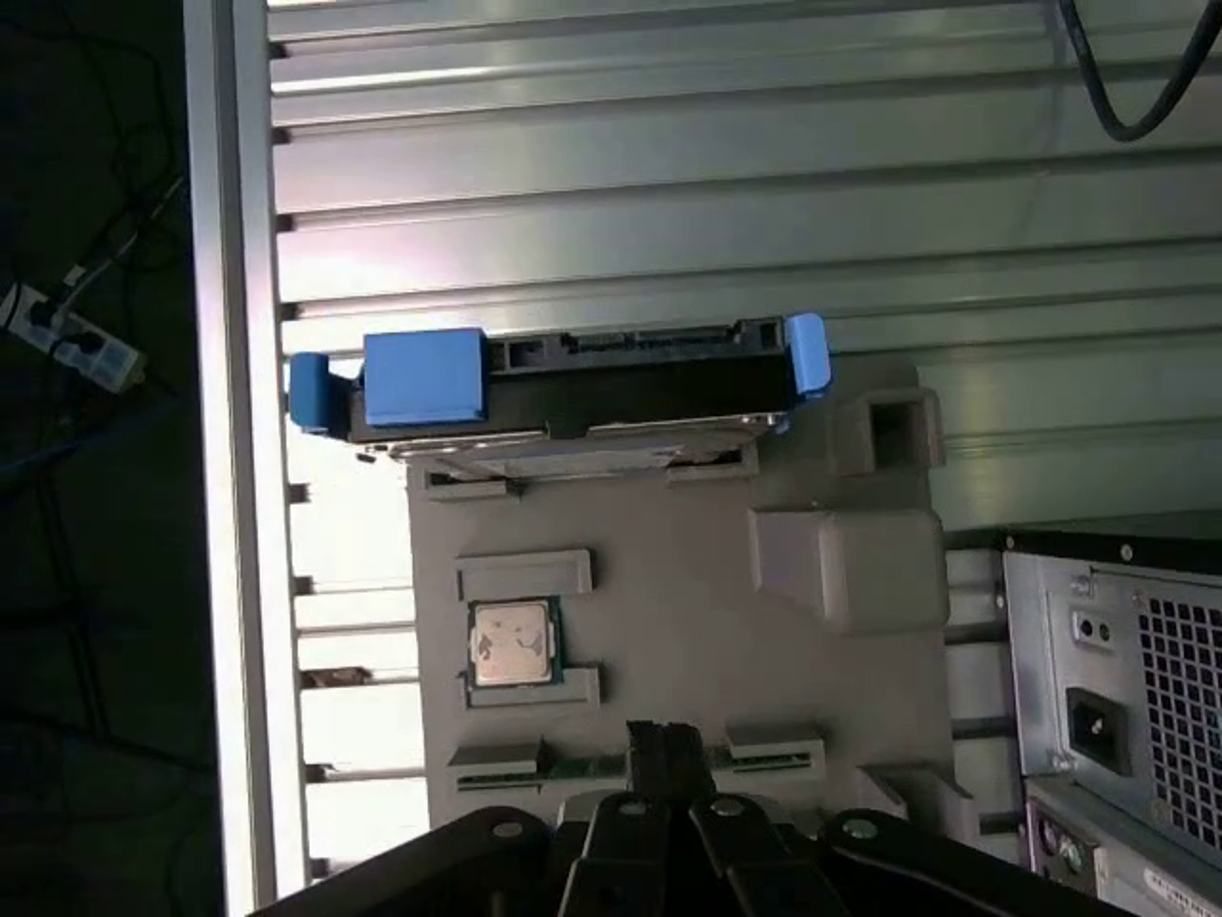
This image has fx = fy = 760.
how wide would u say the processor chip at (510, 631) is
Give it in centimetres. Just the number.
3.4
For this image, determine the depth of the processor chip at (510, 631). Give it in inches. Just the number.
11.9
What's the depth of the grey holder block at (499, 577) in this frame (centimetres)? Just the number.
30.4
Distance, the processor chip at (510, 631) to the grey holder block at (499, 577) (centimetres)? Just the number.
2.2
